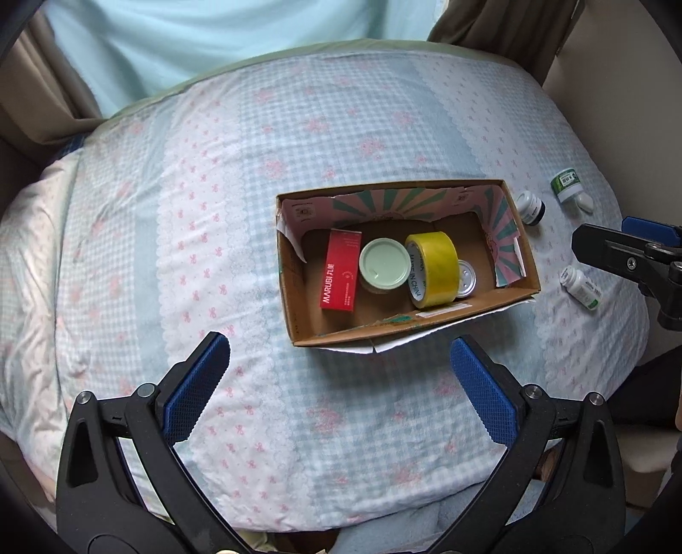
Query: Could you tell me whether the pale green lid located at x=384, y=258 would fit into a gap 20 centimetres wide?
Result: Yes.
Query: The length of the red carton located at x=339, y=278 is what, in cm? Round it.
Result: 10 centimetres or so.
Query: Ignore everything else; how wide is the red carton located at x=339, y=278, in cm? Round it.
Result: Maybe 4 centimetres.
Query: The bedspread located at x=304, y=437 is how far from the camera, in cm? Round it.
Result: It's 30 centimetres away.
